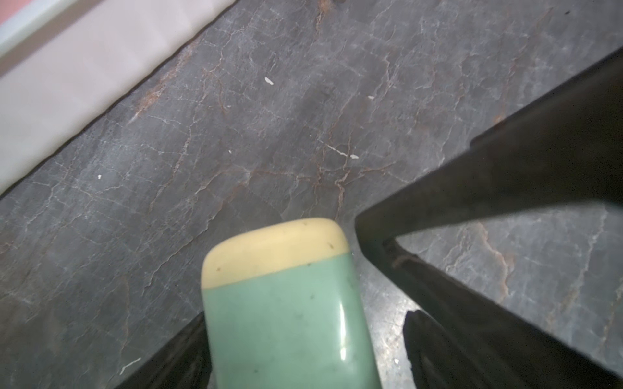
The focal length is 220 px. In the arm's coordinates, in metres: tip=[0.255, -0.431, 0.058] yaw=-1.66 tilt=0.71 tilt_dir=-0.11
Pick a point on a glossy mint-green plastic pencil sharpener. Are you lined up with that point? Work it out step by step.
Glossy mint-green plastic pencil sharpener: at (283, 303)
Where the gripper would land if lowered straight down: (309, 319)
Offset right in the image ≈ -0.008 m
Offset up in the image ≈ 0.011 m
Image right, in the arm's axes = (cos(yaw), sin(yaw)) = (cos(-1.66), sin(-1.66)) = (-0.089, -0.996)
Image up, in the arm's axes = (-sin(yaw), cos(yaw)) = (0.996, -0.089)
Move = offset right * image right + offset up * image up = -0.008 * (-0.089, -0.996) + 0.011 * (0.996, -0.089) = (0.012, 0.007) m
New position = tip + move = (0.255, -0.431) + (0.012, 0.007) = (0.267, -0.424) m
Length of the move = sqrt(0.012^2 + 0.007^2) = 0.014 m
Lined up (within 0.02 m)? 0.014 < 0.02, so yes
